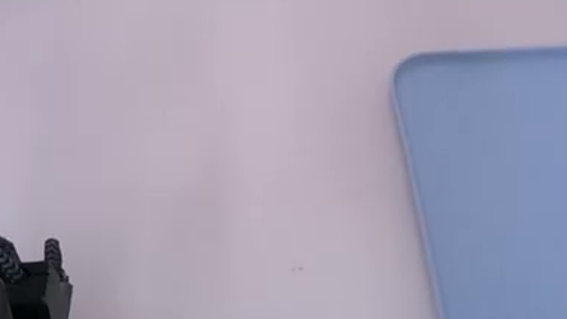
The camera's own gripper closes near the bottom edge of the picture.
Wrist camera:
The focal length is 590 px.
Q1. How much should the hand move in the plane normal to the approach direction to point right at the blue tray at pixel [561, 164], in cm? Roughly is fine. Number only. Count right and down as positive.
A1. (+19, +16)

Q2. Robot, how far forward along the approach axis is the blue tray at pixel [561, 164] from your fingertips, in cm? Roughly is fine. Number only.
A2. 29

